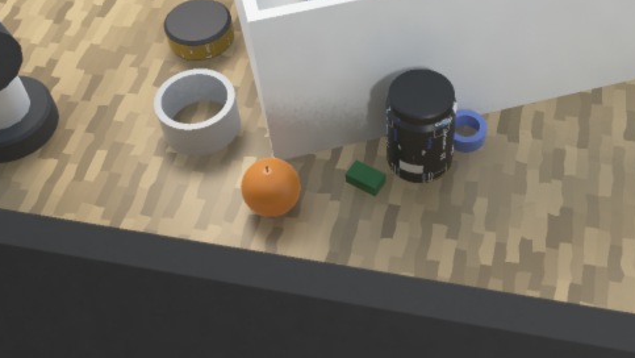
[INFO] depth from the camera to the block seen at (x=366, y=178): 92 centimeters
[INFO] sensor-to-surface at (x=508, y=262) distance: 87 centimeters
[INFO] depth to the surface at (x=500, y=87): 95 centimeters
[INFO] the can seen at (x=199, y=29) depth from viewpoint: 105 centimeters
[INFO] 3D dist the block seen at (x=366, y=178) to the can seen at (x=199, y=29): 30 centimeters
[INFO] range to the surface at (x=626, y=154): 93 centimeters
